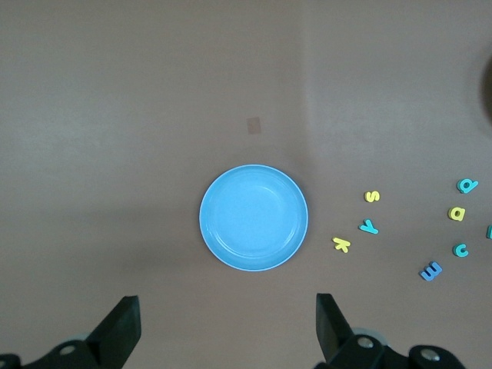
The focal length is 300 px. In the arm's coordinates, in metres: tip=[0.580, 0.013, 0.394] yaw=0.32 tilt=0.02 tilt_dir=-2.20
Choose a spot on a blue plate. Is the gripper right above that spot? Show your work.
Blue plate: at (254, 218)
Going straight down, the gripper lands at: (246, 200)
Gap right in the picture ≈ 0.013 m
Gap up in the picture ≈ -0.035 m
Picture right, in the arm's axes = (cos(yaw), sin(yaw)) = (cos(0.32), sin(0.32)) = (0.949, 0.315)
Picture up, in the arm's axes = (-sin(yaw), cos(yaw)) = (-0.315, 0.949)
Move = gap right × picture right + gap up × picture up = 0.013 × (0.949, 0.315) + (-0.035) × (-0.315, 0.949) = (0.023, -0.029) m
New position = tip + move = (0.580, 0.013) + (0.023, -0.029) = (0.603, -0.016) m
Length of the move = √(0.023² + (-0.029)²) = 0.037 m
Lined up (within 0.02 m)? 0.037 ≥ 0.02, so no
